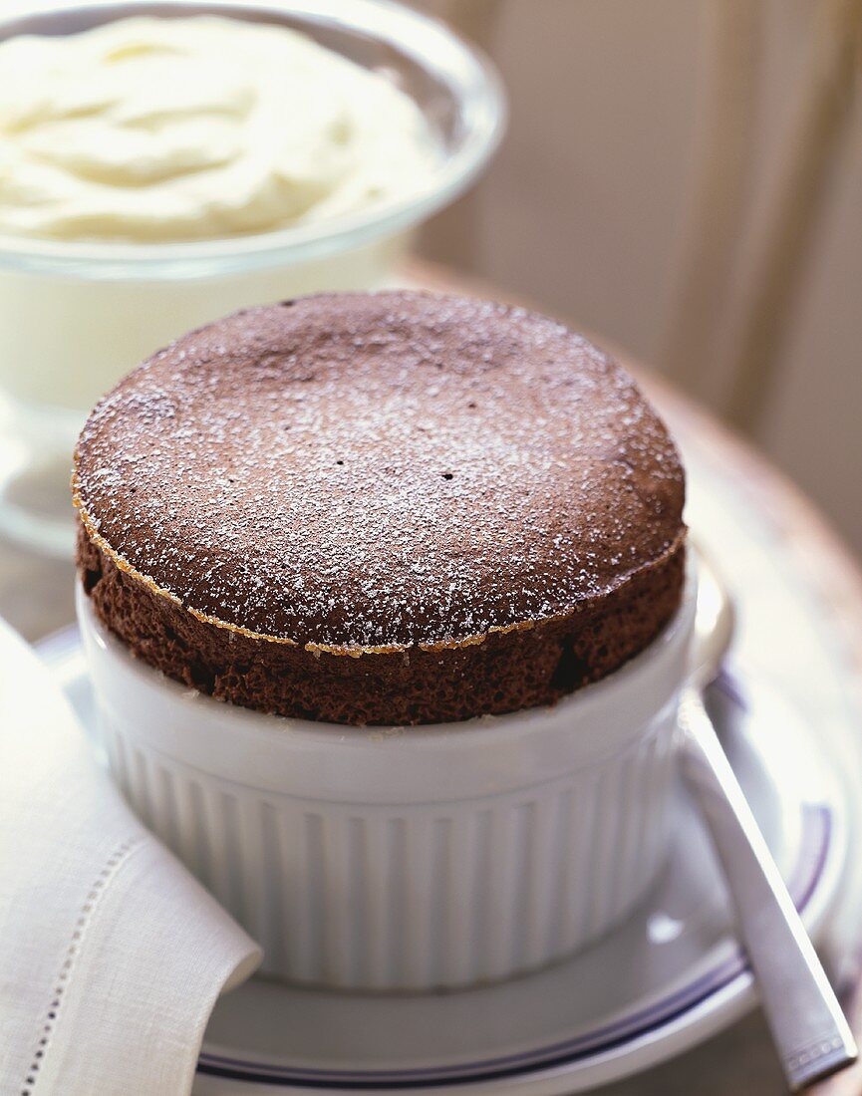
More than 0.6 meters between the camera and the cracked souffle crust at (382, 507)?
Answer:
no
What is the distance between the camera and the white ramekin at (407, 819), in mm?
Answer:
Around 307 millimeters.
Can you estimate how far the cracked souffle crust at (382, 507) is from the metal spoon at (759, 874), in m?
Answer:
I'd say 0.085 meters.
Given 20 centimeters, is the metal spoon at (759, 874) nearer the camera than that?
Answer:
no
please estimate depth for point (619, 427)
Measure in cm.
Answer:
I'd say 32.0 centimeters.
